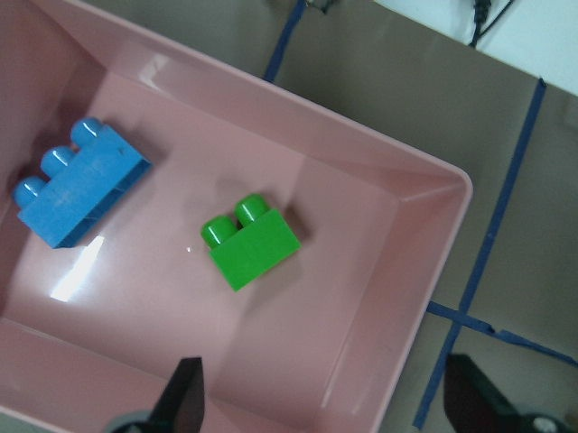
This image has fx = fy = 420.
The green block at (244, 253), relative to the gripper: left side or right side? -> Left.
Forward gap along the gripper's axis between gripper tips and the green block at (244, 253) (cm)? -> 17 cm.
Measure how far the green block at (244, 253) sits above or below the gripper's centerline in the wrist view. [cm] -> Up by 1 cm.
